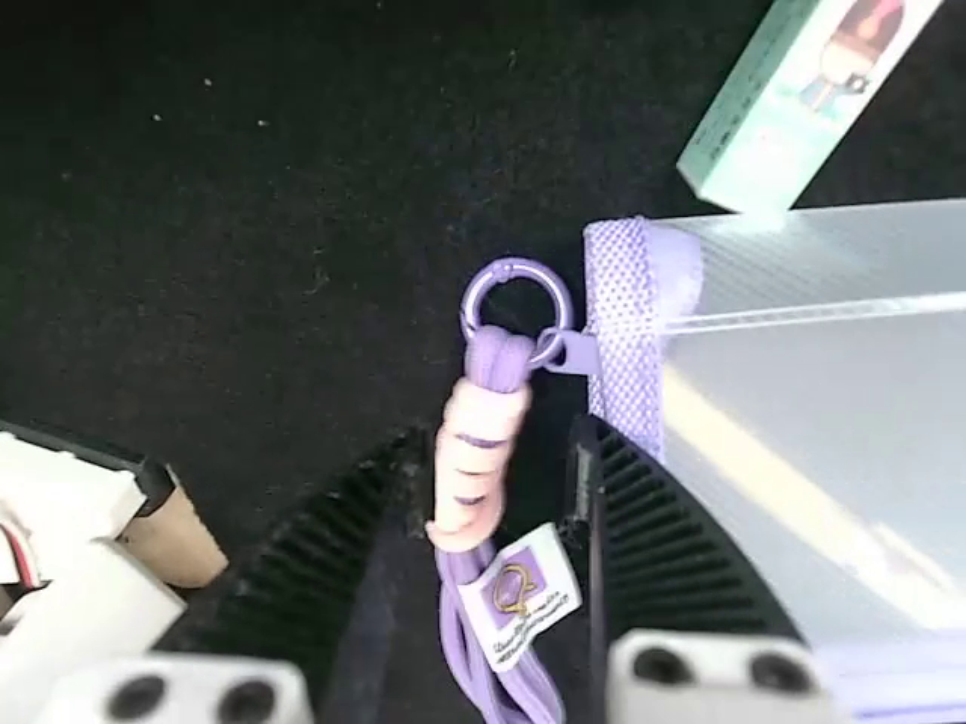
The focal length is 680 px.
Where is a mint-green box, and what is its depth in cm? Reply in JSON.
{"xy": [785, 98], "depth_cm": 11.5}
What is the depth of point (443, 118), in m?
0.133
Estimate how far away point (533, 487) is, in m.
0.173
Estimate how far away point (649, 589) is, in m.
0.093
